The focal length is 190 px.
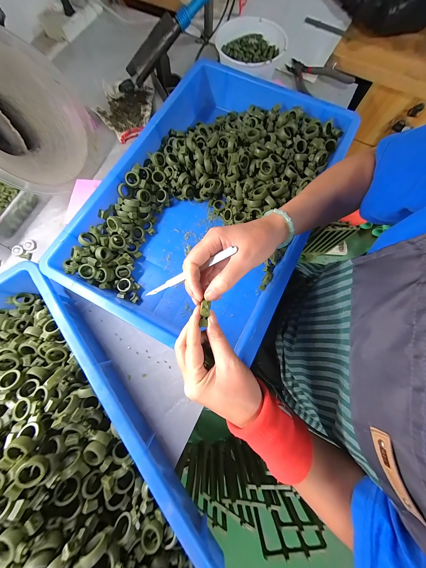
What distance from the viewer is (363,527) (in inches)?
7.85

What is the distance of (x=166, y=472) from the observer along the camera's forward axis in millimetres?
277

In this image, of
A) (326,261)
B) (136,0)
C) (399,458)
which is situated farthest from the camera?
(326,261)

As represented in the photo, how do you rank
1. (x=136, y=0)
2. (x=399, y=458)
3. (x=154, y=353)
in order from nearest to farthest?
(x=399, y=458), (x=154, y=353), (x=136, y=0)

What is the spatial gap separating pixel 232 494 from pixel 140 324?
0.79 meters

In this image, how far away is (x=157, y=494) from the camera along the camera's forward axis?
0.23 metres

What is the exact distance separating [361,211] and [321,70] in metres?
0.54

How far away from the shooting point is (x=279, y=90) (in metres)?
0.40

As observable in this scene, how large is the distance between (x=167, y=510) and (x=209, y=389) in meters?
0.18

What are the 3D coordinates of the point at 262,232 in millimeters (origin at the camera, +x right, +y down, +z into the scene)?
(57, -59, 214)

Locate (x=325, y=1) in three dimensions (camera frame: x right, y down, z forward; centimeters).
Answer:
(36.3, -91.5, 60.5)

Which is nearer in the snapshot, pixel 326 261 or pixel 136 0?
pixel 136 0

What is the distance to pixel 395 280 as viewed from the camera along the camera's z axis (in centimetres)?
18.3

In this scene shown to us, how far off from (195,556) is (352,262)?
0.41 metres

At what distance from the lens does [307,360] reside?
31.3 centimetres

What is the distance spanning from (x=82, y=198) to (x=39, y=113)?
19.2cm

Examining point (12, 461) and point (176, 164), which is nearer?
point (12, 461)

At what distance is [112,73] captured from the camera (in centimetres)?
72.1

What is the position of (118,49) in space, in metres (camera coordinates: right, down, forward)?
(-0.334, -0.825, 0.657)

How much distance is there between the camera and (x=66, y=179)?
40.4 centimetres

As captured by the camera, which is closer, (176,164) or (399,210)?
(399,210)

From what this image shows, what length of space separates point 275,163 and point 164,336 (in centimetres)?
37.1

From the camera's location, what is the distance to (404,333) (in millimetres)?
167
